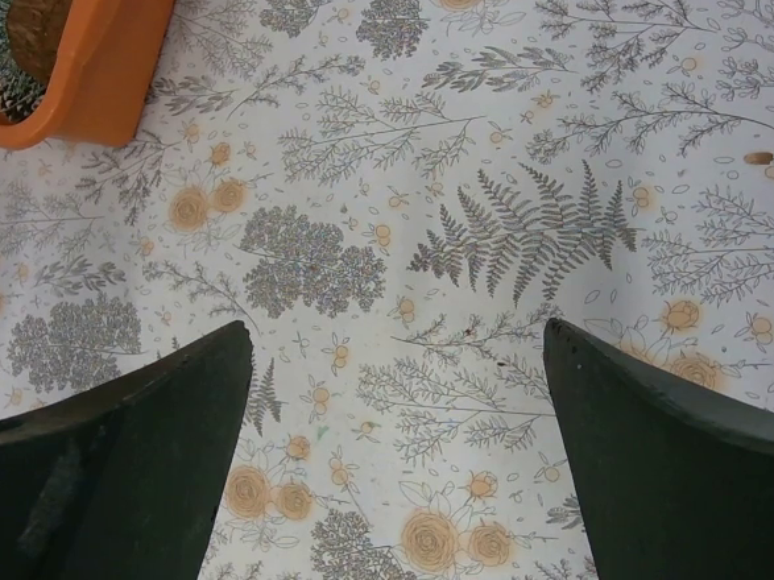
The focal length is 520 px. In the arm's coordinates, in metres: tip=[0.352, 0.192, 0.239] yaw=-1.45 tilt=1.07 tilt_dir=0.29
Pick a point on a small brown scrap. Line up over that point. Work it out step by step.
Small brown scrap: at (760, 157)
Going straight down, the gripper lands at: (496, 350)
Error right in the image ≈ 0.173 m
Error up in the image ≈ 0.118 m
Image right, in the arm's axes = (cos(yaw), sin(yaw)) = (cos(-1.45), sin(-1.45)) = (0.121, -0.993)
Image up, in the arm's axes = (-sin(yaw), cos(yaw)) = (0.993, 0.121)
Move = error right × image right + error up × image up = 0.173 × (0.121, -0.993) + 0.118 × (0.993, 0.121) = (0.138, -0.158) m
Target = tip + move = (0.352, 0.192) + (0.138, -0.158) = (0.490, 0.034) m
Length of the move = √(0.138² + (-0.158)²) = 0.210 m
Lined up before moving (within 0.02 m)? 0.210 ≥ 0.02, so no
